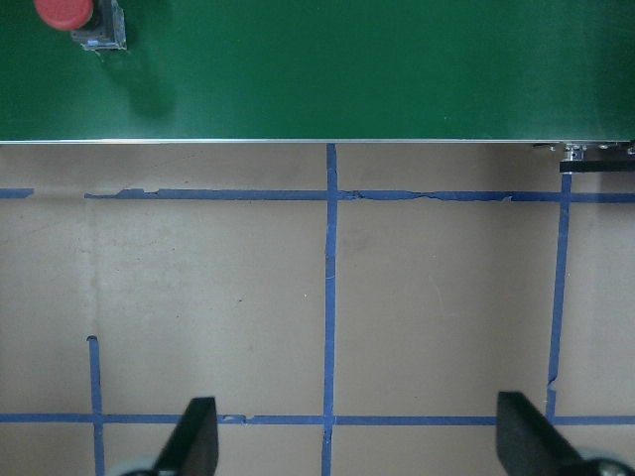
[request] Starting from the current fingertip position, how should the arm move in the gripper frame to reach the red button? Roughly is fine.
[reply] left 0.19 m, then up 0.20 m, then forward 0.18 m
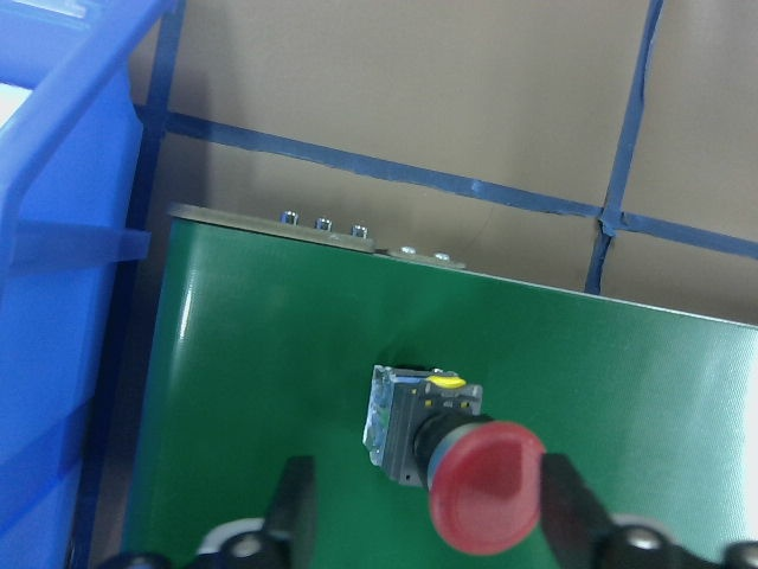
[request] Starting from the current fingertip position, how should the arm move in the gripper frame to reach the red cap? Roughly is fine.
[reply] right 0.02 m, then down 0.00 m, then forward 0.00 m
